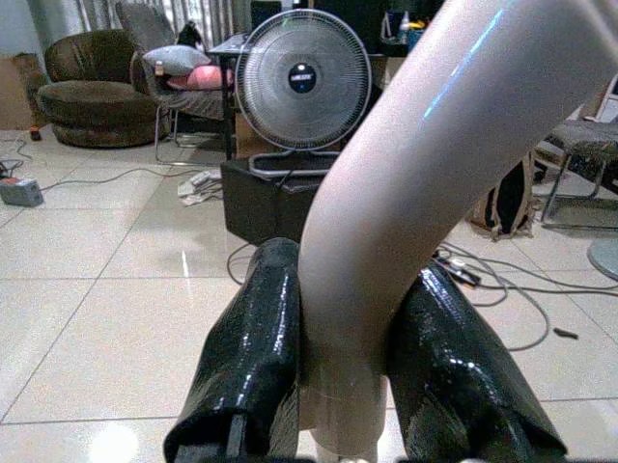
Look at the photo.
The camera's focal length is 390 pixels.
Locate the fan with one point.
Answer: 301,79
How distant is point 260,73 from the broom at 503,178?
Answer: can't see any broom
